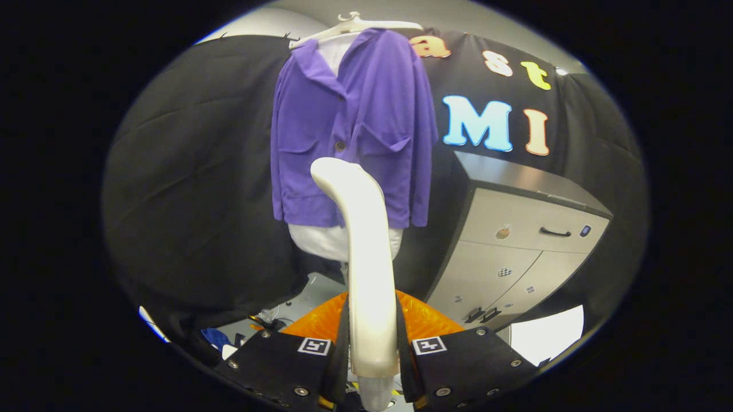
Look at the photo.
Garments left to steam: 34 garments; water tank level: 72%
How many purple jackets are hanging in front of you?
One
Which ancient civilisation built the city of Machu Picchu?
The Inca
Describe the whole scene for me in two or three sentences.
Seen through a round fisheye view, your gripper holds a curved white tool upright in front of a purple jacket with a white layer beneath it, hung on a pale hanger. Black fabric covers the wall behind, with large colourful letters on it at the upper right. A pale cabinet with dark handles stands below the letters.
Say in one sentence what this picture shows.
A curved white tool is held up in front of a purple jacket on a hanger, with a dark curtain and a pale cabinet behind.
Need the farther of the point at pixel (338,240) and the spot at (253,165) from the camera.
the spot at (253,165)
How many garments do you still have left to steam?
34 garments
